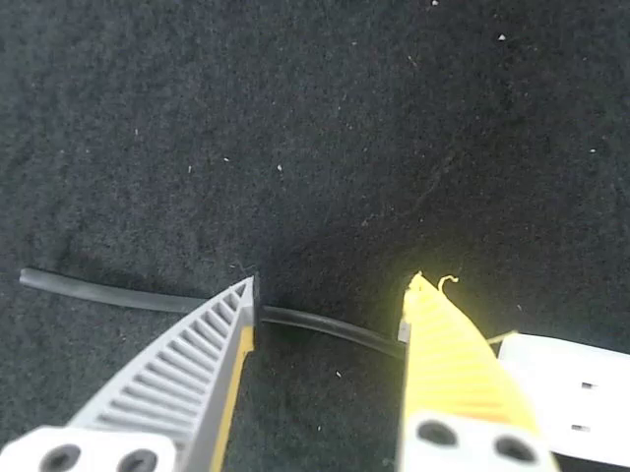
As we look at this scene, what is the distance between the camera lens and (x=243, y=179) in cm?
13.2

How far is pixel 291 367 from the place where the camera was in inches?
5.28

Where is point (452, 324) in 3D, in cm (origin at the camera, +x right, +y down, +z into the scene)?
(3.4, 2.2, 10.3)

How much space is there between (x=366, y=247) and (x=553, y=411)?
0.070 metres

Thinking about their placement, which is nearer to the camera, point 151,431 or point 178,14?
point 151,431

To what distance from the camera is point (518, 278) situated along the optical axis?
0.457 feet

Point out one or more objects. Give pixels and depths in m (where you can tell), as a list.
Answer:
- black cable [99, 290]
- strip [571, 403]: 0.126 m

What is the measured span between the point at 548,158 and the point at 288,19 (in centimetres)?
9.0

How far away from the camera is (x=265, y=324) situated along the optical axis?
13.4 centimetres

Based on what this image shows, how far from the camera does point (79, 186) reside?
0.128 meters

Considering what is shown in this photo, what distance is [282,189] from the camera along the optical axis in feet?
0.437

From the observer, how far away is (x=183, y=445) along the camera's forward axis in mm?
73

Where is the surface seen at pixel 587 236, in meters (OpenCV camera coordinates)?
(0.089, 0.002, 0.141)

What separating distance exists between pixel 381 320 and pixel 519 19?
102 millimetres

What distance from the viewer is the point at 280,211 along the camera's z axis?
0.133 metres

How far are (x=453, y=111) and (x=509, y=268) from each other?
0.052 metres

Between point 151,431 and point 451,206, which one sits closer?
point 151,431
